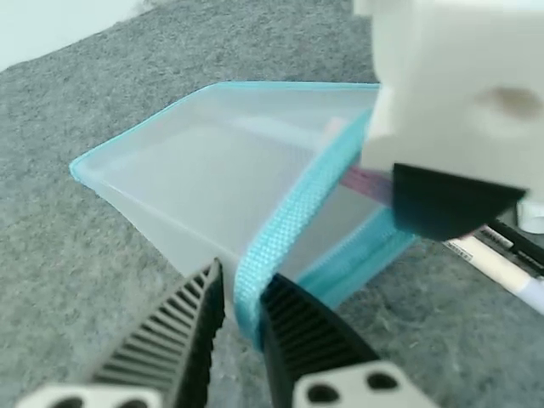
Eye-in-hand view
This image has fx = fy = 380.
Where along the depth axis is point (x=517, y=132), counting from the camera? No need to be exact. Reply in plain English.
0.06 meters, roughly.

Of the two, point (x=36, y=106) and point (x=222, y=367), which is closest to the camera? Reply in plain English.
Point (x=222, y=367) is closer to the camera.

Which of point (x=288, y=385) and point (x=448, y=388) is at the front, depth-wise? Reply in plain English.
Point (x=288, y=385) is the nearer one.

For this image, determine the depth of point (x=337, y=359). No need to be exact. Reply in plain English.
Roughly 0.08 meters.

